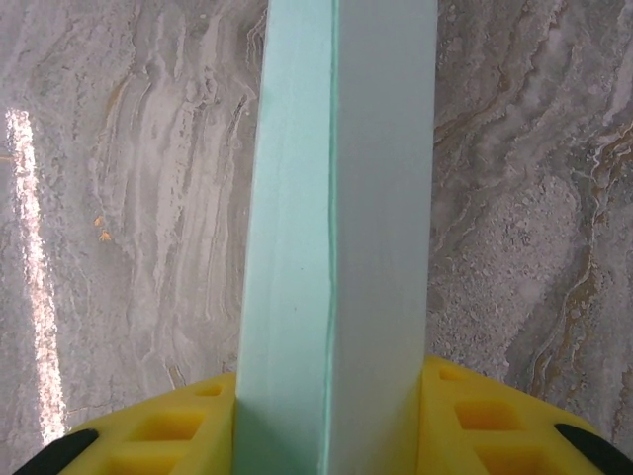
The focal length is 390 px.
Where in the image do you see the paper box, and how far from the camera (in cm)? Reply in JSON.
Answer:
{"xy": [336, 198], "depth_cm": 7.4}

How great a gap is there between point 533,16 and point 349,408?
24.7 cm

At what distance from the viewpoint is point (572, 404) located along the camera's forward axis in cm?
19.8

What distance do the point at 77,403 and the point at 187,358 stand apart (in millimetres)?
48

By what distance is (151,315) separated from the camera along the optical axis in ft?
0.56

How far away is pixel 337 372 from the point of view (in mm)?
70

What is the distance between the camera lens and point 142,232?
17.4 centimetres

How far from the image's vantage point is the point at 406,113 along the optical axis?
8.3 centimetres

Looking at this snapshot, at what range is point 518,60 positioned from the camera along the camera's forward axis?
215 millimetres

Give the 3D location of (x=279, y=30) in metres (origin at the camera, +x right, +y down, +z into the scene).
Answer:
(-0.008, -0.044, 0.081)

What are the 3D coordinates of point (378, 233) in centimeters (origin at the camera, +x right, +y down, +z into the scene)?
(1.2, -0.1, 7.7)

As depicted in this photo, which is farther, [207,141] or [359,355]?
[207,141]

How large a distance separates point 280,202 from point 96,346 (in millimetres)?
136

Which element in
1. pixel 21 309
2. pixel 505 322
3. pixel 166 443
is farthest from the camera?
pixel 505 322

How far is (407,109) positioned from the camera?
0.272 feet

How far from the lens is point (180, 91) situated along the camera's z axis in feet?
0.60

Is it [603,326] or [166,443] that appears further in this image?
[603,326]

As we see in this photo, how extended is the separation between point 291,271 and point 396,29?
5.7 cm
